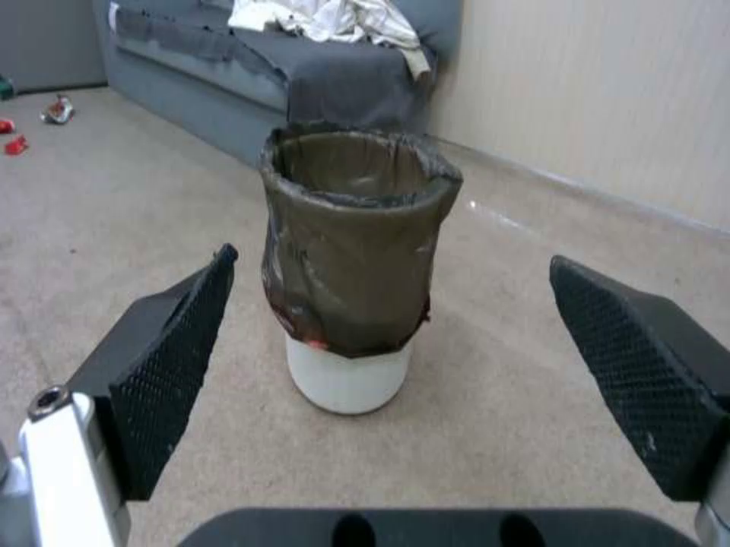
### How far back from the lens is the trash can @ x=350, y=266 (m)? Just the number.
0.423

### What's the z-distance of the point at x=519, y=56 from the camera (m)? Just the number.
1.341

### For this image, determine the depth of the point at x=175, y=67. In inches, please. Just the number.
51.0

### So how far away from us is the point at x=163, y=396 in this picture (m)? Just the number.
0.076

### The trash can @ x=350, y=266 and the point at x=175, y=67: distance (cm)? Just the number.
122.0

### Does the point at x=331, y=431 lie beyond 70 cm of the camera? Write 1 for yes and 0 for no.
0

